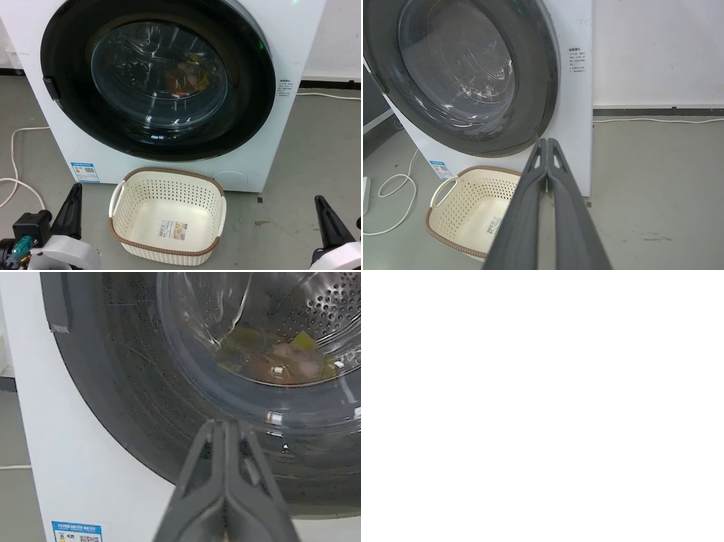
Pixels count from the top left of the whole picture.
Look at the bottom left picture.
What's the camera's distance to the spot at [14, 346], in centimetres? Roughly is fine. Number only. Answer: 46
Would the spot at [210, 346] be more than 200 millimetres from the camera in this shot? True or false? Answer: True.
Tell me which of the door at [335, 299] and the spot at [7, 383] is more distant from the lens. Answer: spot at [7, 383]
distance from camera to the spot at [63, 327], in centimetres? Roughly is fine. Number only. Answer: 40
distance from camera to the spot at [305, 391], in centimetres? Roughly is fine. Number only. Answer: 47
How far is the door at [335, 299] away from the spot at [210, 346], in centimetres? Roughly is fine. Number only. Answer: 14
